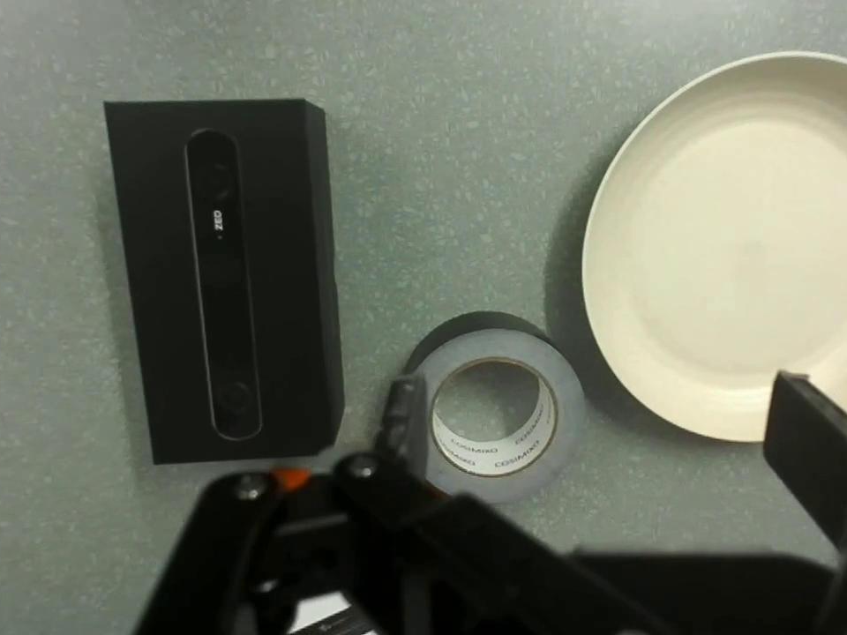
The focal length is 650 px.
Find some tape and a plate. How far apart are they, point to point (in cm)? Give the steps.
Tape: at (496, 470), depth ≈ 42.7 cm
Plate: at (774, 235), depth ≈ 44.6 cm
Difference across the image ≈ 24.9 cm
Depth difference = 44.6 − 42.7 = 1.9 cm
Distance = √(difference across the image² + depth difference²) = √(24.9² + 1.9²) = 25.0 cm
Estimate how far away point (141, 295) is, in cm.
35.3
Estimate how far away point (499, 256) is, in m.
0.442
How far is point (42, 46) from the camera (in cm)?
39.3
